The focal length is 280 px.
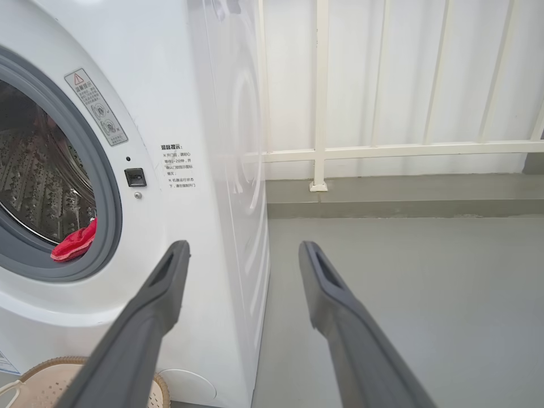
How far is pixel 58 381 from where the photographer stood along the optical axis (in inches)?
16.96

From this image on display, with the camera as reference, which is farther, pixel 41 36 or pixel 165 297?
pixel 41 36

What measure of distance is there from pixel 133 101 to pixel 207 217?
13.3 cm

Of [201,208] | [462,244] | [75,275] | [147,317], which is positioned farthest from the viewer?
[462,244]

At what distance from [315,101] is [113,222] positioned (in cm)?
86.5

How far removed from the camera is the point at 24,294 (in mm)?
403

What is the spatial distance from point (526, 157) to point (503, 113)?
25.9 centimetres

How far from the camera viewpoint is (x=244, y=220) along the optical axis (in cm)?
40.8

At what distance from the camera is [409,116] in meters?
1.056

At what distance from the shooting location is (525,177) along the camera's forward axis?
114.8cm

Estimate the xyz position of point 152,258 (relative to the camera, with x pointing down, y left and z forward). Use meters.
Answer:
(0.071, 0.156, 0.346)

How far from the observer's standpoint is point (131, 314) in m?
0.066

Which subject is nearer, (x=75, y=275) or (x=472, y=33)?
(x=75, y=275)

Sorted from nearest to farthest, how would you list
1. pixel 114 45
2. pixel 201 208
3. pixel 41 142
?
pixel 114 45 → pixel 201 208 → pixel 41 142

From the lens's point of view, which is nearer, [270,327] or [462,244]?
[270,327]

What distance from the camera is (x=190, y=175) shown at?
270 mm

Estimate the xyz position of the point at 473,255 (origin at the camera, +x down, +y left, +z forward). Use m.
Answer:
(0.147, -0.568, 0.853)

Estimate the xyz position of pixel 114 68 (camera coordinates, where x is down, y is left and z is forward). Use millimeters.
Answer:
(-121, 139, 226)

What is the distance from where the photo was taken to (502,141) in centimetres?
107.0

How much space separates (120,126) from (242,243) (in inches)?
8.56

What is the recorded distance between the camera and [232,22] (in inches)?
13.10

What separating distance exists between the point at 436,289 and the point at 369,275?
0.156m

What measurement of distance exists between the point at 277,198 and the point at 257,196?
592 millimetres
